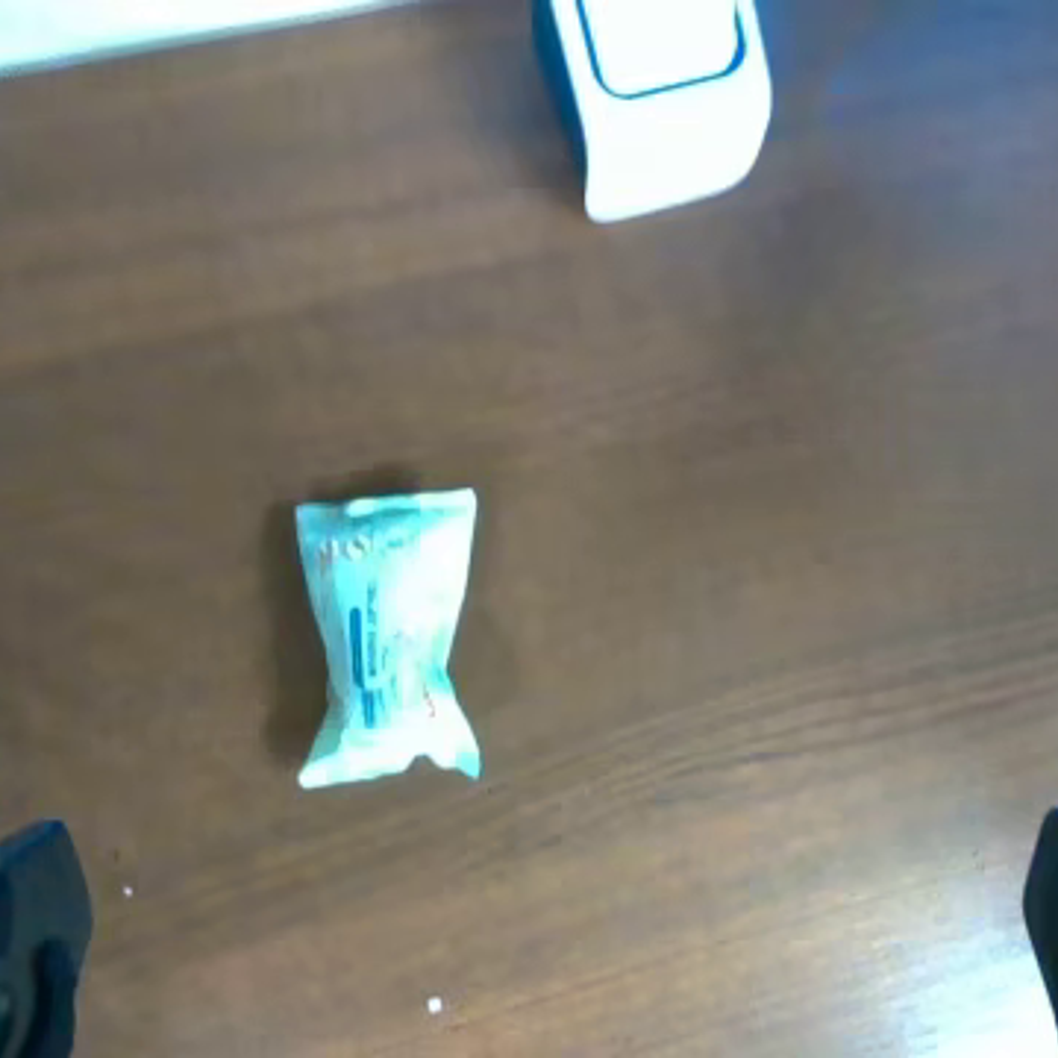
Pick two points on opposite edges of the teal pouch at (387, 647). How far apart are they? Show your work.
True size: about 11.6 cm
Edges: (384, 499), (390, 775)
Apparent size = sqrt((390 - 384)^2 + (775 - 499)^2) = 276 px
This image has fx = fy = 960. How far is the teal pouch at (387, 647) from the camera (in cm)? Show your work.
Distance = focal length * true size / apparent size = 960 * 11.6 / 276 = 40.3 cm
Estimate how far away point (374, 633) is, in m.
0.388
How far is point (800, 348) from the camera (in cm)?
47.4
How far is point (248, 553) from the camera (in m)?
0.432
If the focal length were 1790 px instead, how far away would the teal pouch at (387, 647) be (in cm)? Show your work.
Distance = focal length * true size / apparent size = 1790 * 11.6 / 276 = 75.2 cm
